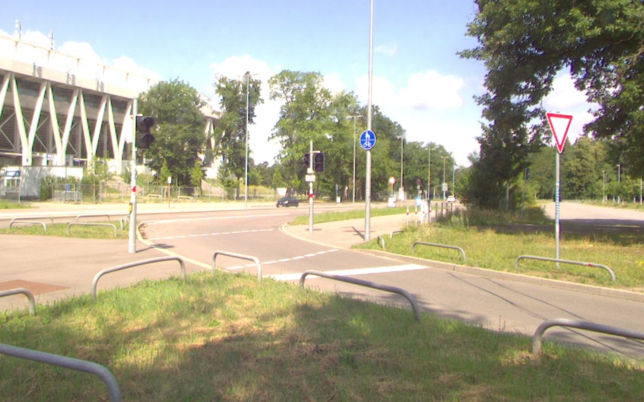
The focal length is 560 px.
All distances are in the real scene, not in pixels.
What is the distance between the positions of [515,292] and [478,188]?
28363 mm

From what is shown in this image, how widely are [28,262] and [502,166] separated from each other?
92.7 feet

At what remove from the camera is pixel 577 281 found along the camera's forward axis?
1055cm

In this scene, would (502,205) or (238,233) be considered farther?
(502,205)

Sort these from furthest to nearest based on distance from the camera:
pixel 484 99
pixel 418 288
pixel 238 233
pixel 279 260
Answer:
pixel 238 233, pixel 484 99, pixel 279 260, pixel 418 288

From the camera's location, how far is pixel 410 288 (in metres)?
9.39

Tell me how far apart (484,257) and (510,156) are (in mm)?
21437

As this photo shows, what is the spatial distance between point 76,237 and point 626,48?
65.4ft

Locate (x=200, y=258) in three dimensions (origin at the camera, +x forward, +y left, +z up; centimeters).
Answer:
(1222, 270, -123)

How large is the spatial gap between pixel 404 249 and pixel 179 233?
345 inches

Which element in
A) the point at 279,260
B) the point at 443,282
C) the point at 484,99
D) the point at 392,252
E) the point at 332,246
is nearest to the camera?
the point at 443,282

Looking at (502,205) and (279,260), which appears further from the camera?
(502,205)

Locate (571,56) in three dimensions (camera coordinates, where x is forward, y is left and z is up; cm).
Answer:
(1932, -800, 452)

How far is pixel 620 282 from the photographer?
10364 mm

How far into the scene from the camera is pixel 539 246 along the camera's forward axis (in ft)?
56.3

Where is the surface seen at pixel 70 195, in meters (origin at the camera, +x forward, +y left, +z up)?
(58.54, 27.59, 0.52)

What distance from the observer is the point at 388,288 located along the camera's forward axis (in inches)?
362

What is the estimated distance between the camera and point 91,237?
16.7m

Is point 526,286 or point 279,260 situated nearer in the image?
point 526,286

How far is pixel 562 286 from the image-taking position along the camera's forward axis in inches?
407

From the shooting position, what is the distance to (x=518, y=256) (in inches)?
549

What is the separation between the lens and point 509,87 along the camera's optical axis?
1857 cm

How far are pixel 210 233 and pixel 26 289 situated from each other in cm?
1297
